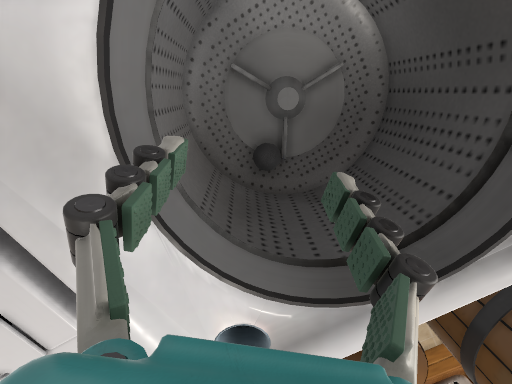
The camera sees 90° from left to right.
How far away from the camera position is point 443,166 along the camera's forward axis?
16.63 inches

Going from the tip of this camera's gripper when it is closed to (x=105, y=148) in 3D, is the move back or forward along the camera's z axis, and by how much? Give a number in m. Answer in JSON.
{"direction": "forward", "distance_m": 0.070}

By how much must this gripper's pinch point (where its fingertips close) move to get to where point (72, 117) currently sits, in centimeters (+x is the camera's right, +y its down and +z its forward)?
(-15.1, -5.4, 6.0)

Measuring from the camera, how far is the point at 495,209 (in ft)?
0.949

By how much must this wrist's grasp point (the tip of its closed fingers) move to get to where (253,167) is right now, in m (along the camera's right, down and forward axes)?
(-0.008, -0.060, 0.549)

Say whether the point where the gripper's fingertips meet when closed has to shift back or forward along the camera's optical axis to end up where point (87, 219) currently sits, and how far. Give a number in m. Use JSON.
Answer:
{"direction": "back", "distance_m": 0.072}

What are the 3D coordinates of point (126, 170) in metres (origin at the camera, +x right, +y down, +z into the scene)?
(-0.053, -0.009, 0.104)

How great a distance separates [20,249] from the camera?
0.910ft

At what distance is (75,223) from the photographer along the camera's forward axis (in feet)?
0.254

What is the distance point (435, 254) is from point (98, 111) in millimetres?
385

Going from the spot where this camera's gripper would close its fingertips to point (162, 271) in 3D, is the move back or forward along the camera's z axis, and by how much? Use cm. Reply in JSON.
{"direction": "forward", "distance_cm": 11.9}

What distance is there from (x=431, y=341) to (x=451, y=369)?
160 millimetres

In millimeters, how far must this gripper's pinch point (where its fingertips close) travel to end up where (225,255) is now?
172

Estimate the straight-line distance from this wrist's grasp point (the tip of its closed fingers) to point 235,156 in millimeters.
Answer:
546

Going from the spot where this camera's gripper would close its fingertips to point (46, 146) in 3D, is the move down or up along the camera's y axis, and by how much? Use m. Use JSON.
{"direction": "up", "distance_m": 0.032}

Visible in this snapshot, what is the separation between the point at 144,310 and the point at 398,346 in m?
0.288

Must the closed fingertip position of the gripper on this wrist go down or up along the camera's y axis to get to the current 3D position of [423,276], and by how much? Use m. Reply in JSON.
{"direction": "down", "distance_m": 0.037}

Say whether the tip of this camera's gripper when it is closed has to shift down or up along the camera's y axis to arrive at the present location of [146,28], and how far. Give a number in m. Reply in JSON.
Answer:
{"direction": "up", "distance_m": 0.136}

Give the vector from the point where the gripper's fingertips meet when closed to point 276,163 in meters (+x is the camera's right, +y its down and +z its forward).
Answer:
(0.049, -0.063, 0.482)

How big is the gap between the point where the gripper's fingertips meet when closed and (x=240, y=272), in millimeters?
180
